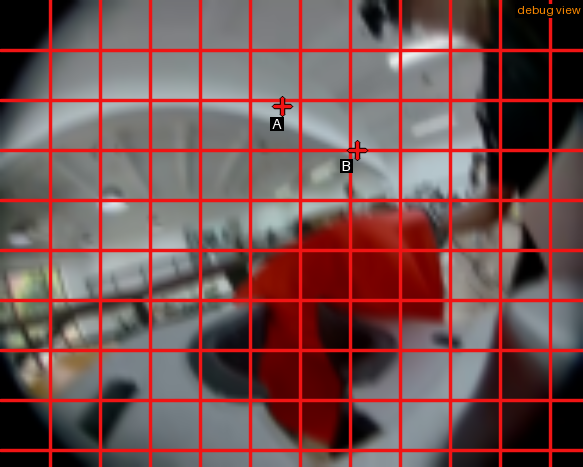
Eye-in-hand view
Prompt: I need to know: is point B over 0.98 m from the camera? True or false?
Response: True.

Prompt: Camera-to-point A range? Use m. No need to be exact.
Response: Roughly 1.2 m from the viewpoint.

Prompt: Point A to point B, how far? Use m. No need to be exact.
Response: It comes to 1.9 m.

